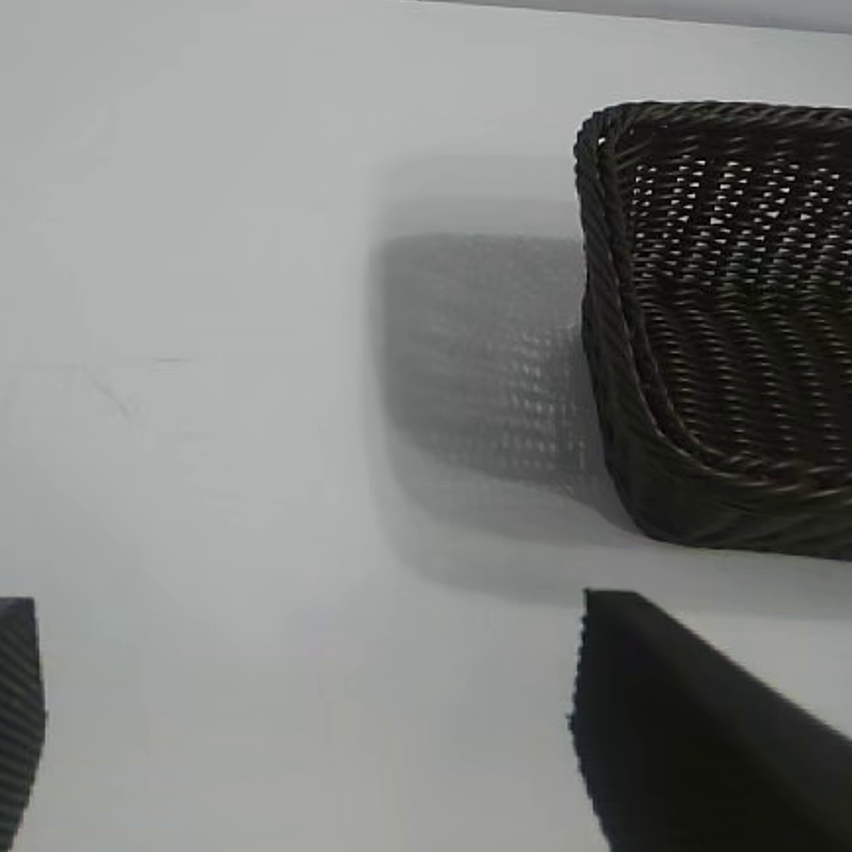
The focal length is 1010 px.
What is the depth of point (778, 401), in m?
0.448
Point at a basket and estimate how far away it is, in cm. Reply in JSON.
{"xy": [758, 309], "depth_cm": 48.8}
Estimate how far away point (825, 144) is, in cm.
43.9
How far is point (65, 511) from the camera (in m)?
0.406
